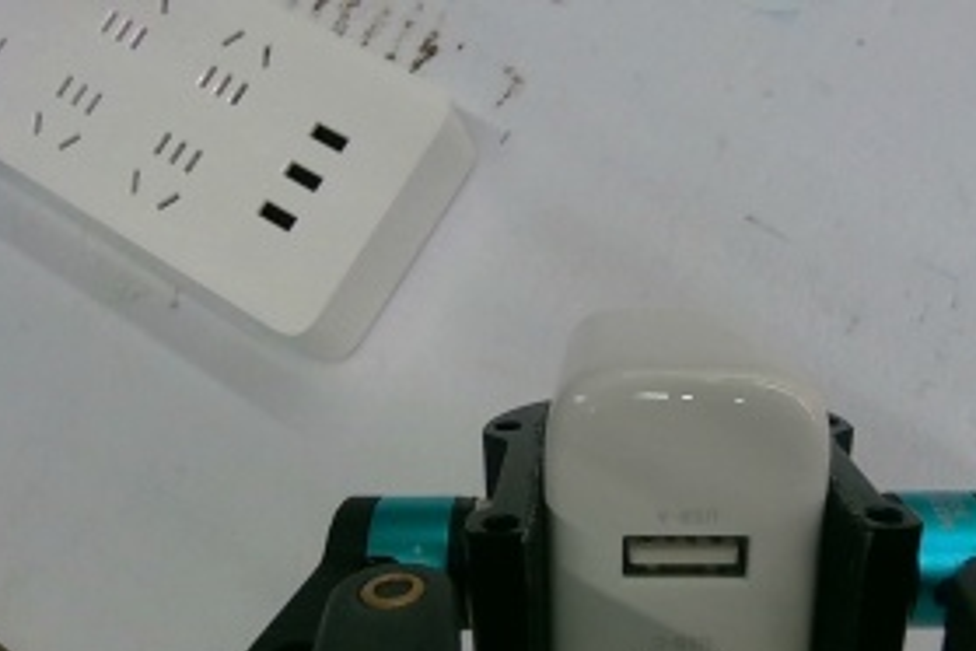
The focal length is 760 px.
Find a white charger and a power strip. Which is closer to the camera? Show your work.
White charger: at (687, 432), depth ≈ 8.1 cm
Power strip: at (232, 138), depth ≈ 22.7 cm
Comparison: 8.1 < 22.7
Closer to the camera: white charger
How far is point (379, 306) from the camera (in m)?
0.24
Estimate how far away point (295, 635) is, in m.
0.07
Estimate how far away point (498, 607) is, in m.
0.08
